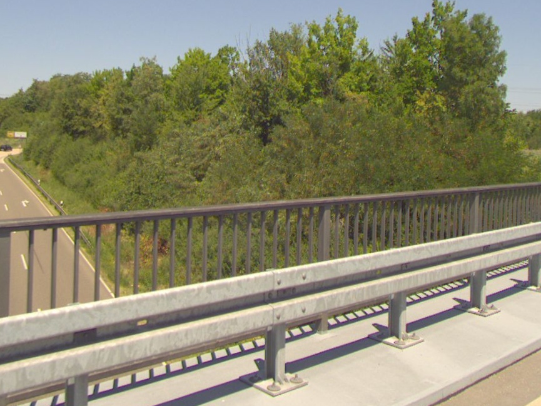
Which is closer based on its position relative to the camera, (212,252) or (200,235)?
(212,252)

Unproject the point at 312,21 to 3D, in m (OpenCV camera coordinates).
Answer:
(3.17, -13.18, 46.21)

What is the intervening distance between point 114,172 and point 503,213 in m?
54.6

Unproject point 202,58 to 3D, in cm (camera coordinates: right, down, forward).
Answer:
(-806, -1639, 7178)

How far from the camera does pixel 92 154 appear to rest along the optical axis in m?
71.4

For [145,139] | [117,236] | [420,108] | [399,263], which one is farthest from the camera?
[145,139]

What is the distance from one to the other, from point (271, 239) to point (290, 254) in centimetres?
215

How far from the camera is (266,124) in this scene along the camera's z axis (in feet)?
142

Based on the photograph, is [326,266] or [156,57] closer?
[326,266]

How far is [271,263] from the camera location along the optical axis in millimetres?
29670

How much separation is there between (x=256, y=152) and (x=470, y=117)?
45.8 feet

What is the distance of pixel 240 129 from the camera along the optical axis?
140 ft

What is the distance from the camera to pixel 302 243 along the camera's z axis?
2849 centimetres

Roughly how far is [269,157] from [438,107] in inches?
363

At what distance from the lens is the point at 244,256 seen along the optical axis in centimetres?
3148

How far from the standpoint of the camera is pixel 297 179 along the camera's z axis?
104 ft

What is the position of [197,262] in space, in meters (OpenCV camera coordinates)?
(-4.18, 3.20, 35.31)

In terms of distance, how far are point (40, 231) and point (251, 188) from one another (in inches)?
836

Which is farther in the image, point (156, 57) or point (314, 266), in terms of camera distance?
point (156, 57)

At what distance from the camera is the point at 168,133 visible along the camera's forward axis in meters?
60.0

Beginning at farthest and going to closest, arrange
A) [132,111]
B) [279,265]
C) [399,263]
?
[132,111]
[279,265]
[399,263]

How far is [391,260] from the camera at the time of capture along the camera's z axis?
87.9 ft

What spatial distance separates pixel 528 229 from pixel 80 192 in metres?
62.0
